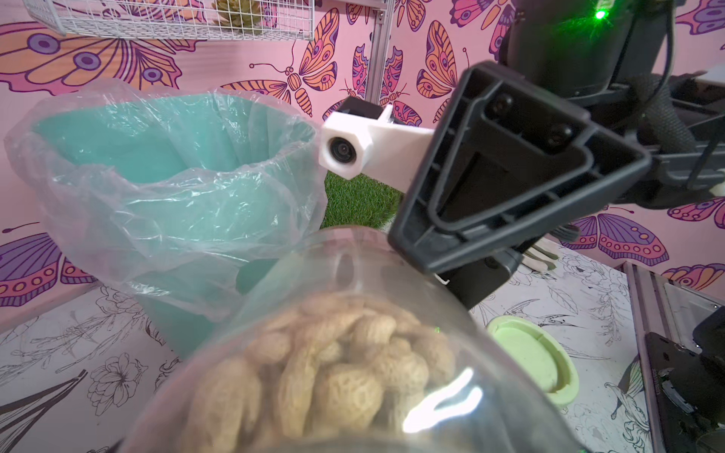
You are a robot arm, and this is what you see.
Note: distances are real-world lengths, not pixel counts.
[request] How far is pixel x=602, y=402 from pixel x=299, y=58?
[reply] 756mm
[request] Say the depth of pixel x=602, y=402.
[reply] 346mm
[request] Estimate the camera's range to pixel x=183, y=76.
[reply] 412mm
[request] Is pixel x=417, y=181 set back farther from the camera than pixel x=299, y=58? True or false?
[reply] false
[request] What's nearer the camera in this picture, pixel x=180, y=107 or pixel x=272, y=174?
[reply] pixel x=272, y=174
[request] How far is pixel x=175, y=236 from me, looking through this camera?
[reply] 149mm
